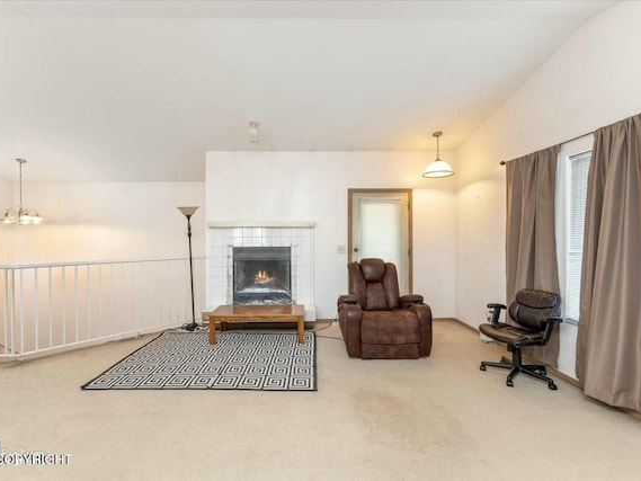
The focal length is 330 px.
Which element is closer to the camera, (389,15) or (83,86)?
(389,15)

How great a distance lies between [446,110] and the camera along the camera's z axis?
165 inches

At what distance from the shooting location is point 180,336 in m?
4.27

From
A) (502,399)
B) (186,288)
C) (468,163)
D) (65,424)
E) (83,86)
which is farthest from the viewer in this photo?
(186,288)

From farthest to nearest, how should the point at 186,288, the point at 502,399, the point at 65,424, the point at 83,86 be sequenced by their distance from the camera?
the point at 186,288, the point at 83,86, the point at 502,399, the point at 65,424

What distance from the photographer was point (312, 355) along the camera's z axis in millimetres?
3575

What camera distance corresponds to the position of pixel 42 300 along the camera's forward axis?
592 cm

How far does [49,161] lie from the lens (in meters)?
5.07

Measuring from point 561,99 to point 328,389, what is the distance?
3.42 metres

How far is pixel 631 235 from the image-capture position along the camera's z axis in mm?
2407

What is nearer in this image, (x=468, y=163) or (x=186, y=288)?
(x=468, y=163)

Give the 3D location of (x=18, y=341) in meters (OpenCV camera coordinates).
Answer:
(-5.87, 1.97, 6.09)

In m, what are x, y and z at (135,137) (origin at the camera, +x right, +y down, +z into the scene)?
(-2.63, -1.46, 4.52)

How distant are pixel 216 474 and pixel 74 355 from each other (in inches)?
108

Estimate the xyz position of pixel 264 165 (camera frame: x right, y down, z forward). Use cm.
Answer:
(-90, -119, 511)

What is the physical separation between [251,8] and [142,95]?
178 cm

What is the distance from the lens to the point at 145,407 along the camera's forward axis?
2.41 meters

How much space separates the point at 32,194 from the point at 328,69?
6036mm

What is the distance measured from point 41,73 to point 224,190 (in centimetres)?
246

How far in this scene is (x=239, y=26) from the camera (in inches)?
113

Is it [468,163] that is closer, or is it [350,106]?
[350,106]

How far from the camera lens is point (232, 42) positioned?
302 cm

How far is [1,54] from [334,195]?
4.05 meters
